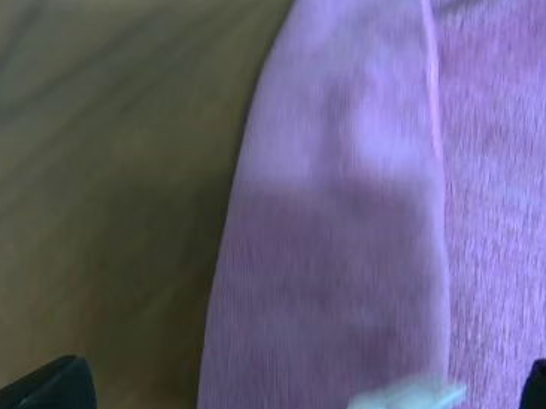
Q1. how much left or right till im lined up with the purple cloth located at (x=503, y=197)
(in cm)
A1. I'd say 7.9 centimeters right.

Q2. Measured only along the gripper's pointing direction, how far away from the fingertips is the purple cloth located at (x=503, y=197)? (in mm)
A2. Something like 102 millimeters.

